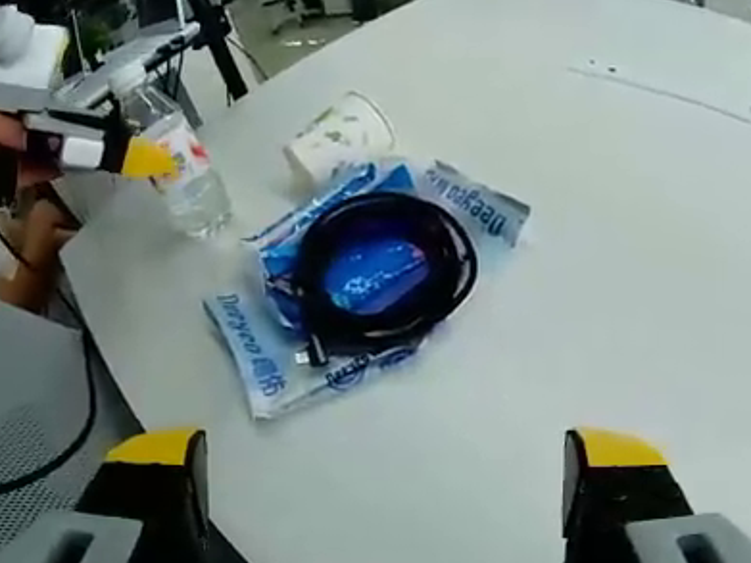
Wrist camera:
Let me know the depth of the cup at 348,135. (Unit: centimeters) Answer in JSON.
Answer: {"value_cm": 32.8}
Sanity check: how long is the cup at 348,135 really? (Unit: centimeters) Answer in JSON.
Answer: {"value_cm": 9.0}
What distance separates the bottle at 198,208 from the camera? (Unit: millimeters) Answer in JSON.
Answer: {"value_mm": 328}
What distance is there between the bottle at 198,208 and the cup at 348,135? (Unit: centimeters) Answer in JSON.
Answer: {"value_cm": 14.4}
